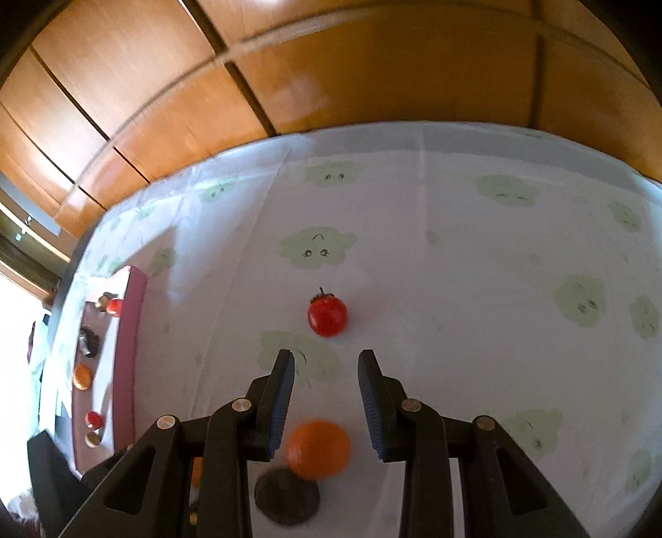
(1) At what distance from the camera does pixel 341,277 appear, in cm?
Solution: Estimated at 20.1cm.
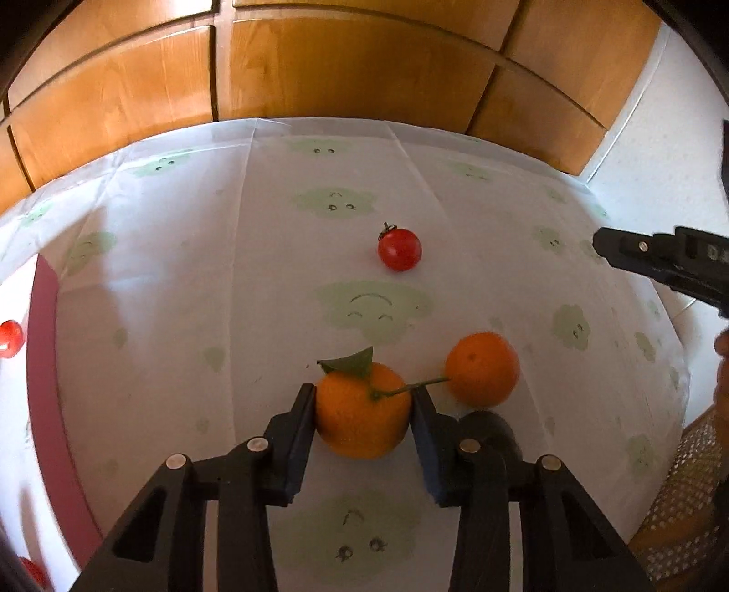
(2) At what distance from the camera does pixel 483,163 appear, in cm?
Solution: Estimated at 32.0cm.
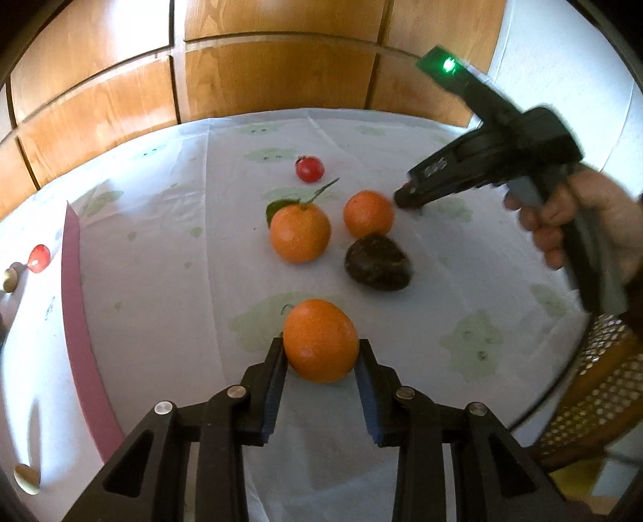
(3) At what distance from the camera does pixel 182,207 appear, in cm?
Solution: Estimated at 19.5cm.
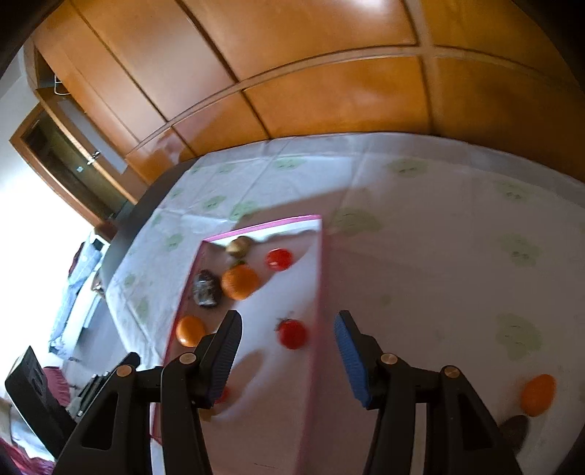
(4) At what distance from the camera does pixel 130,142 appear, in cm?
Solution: Estimated at 86.0cm.
